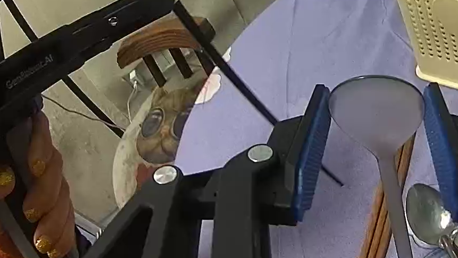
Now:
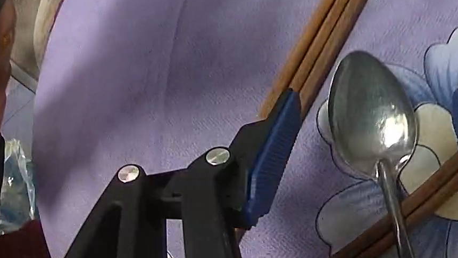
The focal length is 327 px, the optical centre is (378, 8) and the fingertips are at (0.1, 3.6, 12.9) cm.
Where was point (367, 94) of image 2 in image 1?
[426, 204]
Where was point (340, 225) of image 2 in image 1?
out of view
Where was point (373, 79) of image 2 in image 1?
[427, 195]
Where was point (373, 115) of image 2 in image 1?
[432, 214]
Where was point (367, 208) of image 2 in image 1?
out of view
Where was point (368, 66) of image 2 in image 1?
[423, 190]
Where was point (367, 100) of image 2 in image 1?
[427, 207]
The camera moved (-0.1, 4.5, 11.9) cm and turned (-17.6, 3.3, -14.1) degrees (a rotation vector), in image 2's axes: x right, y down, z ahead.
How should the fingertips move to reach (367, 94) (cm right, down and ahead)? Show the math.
Same point in image 1: (426, 204)
Lens distortion: too large to triangulate
Depth by eye ~ 14.2 cm
Right of the camera = (x - centre x) * depth / focal length = (367 - 378) * 14.2 / 327 = -0.5 cm
Down from the camera = (y - centre y) * depth / focal length = (94 - 8) * 14.2 / 327 = 3.7 cm
From the fingertips = (right, down, depth) - fingertips = (-0.5, 3.7, 14.2) - (0.1, 3.6, 12.9) = (-0.6, 0.1, 1.3) cm
Would closing now pinch that exact spot? maybe
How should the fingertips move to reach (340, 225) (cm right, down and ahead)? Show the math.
Same point in image 1: out of view, so can't triangulate
Depth by eye ~ 11.4 cm
Right of the camera ~ -1.6 cm
Down from the camera ~ 9.0 cm
From the fingertips = (right, down, depth) - fingertips = (-1.6, 9.0, 11.4) - (0.1, 3.6, 12.9) = (-1.7, 5.4, -1.5) cm
Would closing now pinch that exact spot? no
